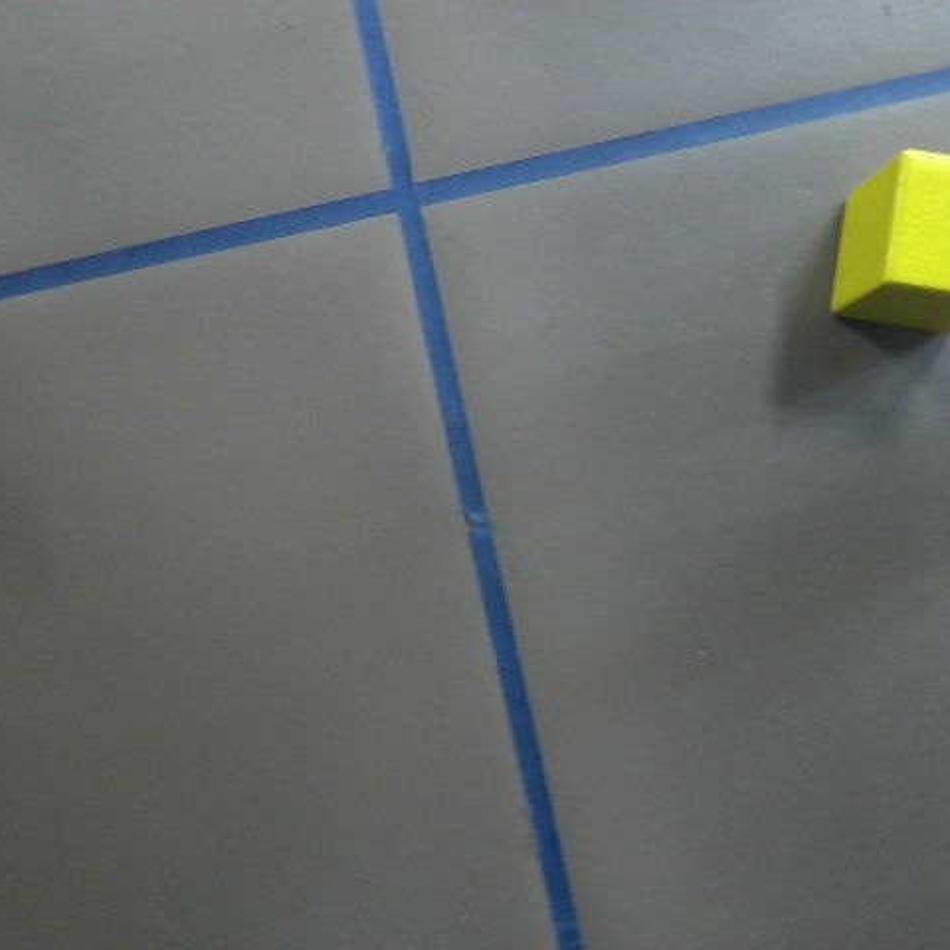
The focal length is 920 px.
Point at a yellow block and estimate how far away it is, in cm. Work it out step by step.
Position in the image: (939, 238)
Opposite edges: (925, 329), (949, 155)
Apparent size = √((949 − 925)² + (329 − 155)²) = 176 px
True size ≈ 6.5 cm
Distance = focal length × true size ÷ apparent size = 920 × 6.5 ÷ 176 = 34.0 cm
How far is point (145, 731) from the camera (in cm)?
37.3
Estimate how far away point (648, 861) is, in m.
0.366
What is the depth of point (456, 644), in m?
0.370
